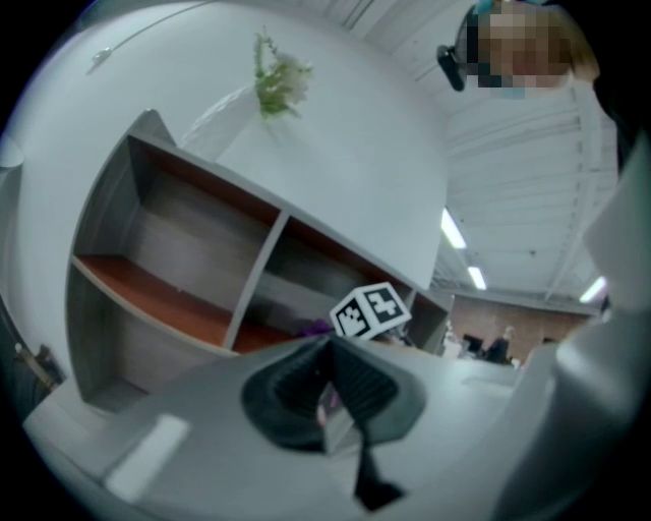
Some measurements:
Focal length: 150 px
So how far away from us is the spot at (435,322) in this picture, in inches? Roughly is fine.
17 in
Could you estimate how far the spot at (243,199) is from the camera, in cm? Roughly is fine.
21 cm
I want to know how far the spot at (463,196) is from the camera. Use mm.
1575 mm
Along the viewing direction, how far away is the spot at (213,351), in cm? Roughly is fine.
16 cm
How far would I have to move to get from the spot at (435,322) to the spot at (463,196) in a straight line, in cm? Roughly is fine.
215 cm
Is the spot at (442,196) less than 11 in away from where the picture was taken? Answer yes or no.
no
